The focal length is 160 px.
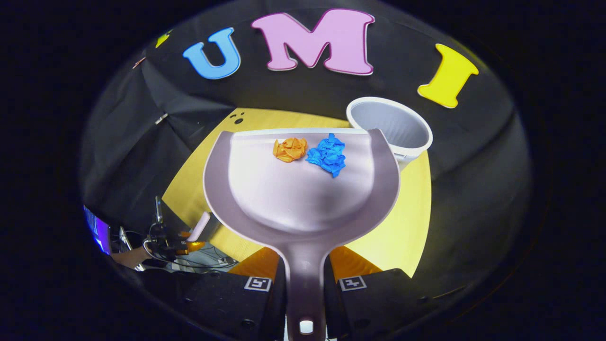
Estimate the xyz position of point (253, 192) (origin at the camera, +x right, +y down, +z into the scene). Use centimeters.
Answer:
(-5.0, 0.9, 16.8)

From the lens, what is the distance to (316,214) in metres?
0.156

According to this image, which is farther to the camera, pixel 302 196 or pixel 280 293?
pixel 302 196

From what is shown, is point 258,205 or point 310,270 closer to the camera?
point 310,270

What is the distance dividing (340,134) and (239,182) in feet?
0.444

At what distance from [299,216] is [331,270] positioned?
7.9 cm

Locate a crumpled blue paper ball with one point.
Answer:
(327, 156)

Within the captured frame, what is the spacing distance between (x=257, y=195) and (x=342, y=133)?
129mm

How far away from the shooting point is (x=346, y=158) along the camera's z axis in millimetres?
173

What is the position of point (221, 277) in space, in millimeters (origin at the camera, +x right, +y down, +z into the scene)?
(-43, 58, 63)

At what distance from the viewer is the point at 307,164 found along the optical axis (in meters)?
0.176

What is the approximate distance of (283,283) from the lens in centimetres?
7.3

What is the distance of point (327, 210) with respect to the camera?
15.7 cm

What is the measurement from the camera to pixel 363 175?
16.6 centimetres

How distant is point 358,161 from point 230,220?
0.154m

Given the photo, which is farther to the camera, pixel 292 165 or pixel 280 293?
pixel 292 165

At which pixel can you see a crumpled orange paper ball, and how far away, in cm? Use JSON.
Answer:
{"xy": [289, 149], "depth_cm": 17.4}

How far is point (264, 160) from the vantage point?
18.0cm

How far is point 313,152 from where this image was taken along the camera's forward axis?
0.566 feet

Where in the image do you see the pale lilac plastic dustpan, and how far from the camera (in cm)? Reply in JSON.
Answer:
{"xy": [303, 194], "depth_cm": 16.6}
